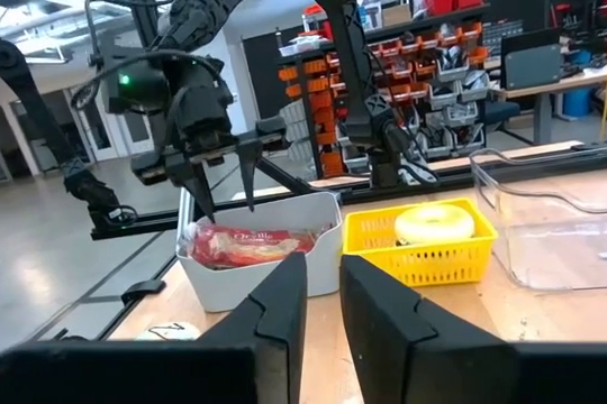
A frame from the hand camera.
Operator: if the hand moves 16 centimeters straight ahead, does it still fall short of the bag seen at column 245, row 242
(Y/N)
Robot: Y.
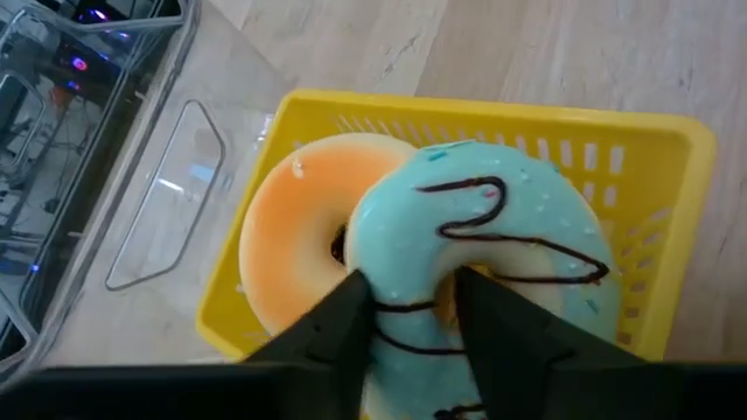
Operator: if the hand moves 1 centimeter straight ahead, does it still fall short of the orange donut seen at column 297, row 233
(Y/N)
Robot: Y.
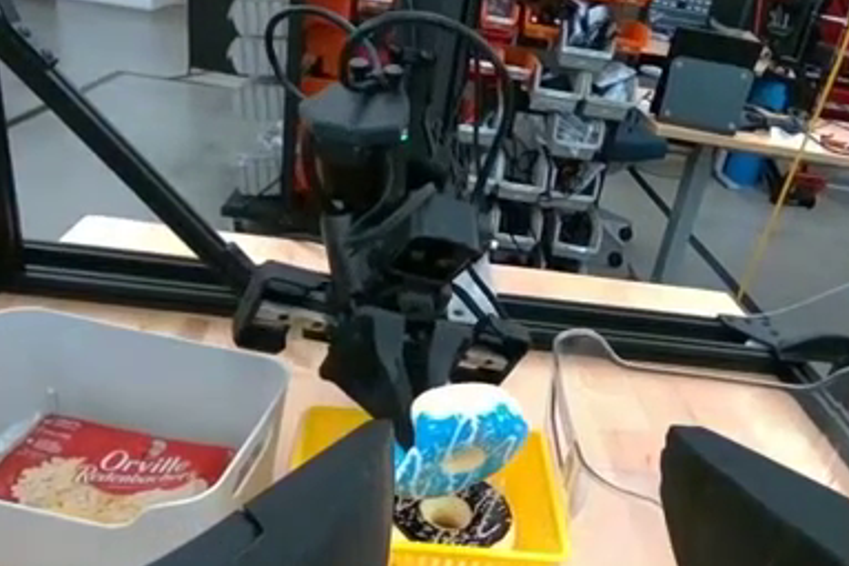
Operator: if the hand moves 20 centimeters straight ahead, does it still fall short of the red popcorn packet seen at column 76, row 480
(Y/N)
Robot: Y.
